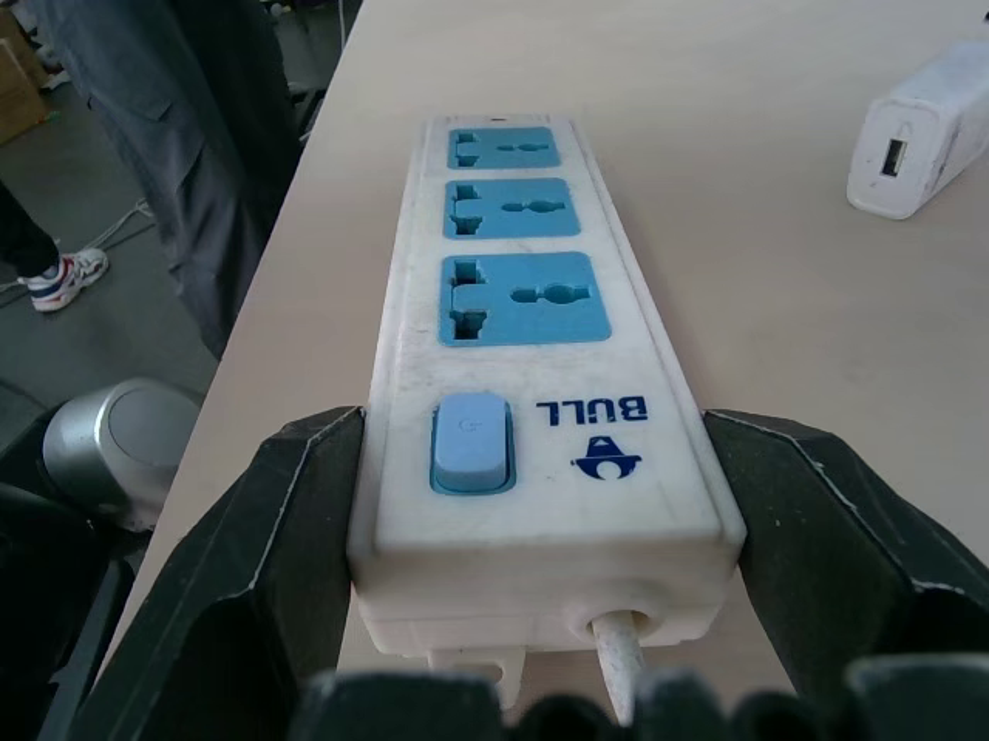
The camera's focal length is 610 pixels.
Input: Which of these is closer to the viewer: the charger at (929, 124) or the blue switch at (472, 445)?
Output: the blue switch
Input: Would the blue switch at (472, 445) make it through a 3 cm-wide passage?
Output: yes
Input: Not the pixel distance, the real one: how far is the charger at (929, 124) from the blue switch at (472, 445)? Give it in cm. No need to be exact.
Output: around 18 cm
